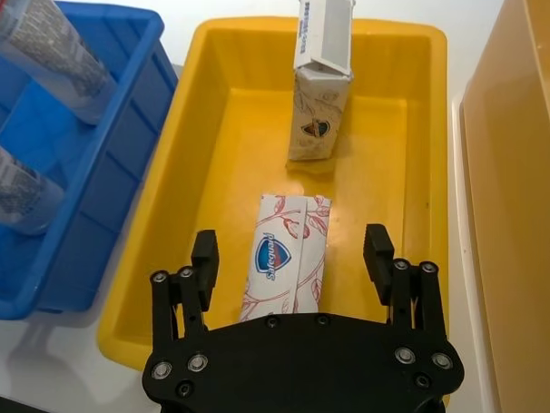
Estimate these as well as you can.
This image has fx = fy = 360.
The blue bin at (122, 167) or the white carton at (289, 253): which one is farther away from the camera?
the blue bin
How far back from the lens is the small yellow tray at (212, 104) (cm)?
29.4 cm
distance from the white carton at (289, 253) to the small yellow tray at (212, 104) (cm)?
18.1 cm
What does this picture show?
A black two-fingered gripper is held over a yellow bin that has two small white cartons in it.
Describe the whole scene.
A yellow plastic bin on a white surface holds two white cartons with a printed plant pattern and a shield-shaped logo, one lying flat and the other standing up. To the left is a blue bin with clear containers in it, and on the right is the edge of another yellow-orange bin. A black gripper with two fingers reaches in from the bottom of the picture.
